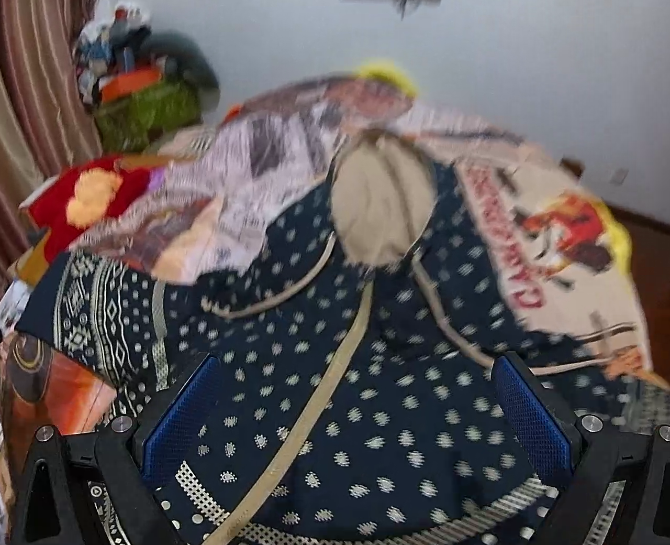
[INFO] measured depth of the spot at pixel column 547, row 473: 6.0 centimeters
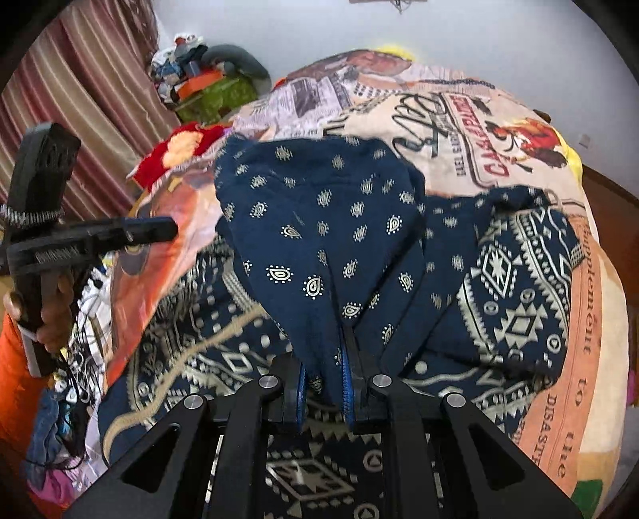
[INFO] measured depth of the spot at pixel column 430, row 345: 14.6 centimeters
